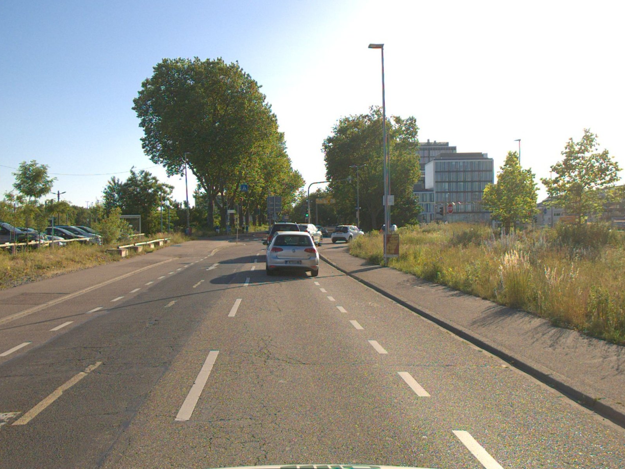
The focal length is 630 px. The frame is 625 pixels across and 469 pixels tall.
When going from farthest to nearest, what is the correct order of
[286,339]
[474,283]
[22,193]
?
1. [22,193]
2. [474,283]
3. [286,339]

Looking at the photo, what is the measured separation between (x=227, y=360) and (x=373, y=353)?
6.22 feet

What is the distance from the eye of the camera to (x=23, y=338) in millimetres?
9940

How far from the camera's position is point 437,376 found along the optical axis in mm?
6926

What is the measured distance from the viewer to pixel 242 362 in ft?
24.7

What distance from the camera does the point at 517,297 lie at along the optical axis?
12457mm

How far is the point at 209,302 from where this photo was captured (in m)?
13.7

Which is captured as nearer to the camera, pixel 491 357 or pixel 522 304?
pixel 491 357

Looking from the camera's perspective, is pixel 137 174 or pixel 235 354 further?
pixel 137 174

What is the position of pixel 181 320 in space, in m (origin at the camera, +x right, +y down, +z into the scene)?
(-2.33, 1.45, 11.09)

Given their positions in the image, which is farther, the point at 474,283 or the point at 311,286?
the point at 311,286

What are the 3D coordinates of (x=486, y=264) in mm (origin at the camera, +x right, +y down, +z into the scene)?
(4941, 805, 18044)

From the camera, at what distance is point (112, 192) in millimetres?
59579

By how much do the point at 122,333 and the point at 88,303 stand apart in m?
5.25

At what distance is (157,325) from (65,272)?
47.0ft

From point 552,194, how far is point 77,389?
27.5 metres

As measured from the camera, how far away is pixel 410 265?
2346 cm

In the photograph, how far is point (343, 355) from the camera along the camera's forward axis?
317 inches

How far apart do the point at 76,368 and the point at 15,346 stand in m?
2.41

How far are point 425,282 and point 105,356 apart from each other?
1169 centimetres

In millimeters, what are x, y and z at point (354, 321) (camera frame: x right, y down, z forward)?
(741, 1454, 11094)

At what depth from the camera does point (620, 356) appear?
25.6 ft

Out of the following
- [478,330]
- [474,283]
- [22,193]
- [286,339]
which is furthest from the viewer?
[22,193]
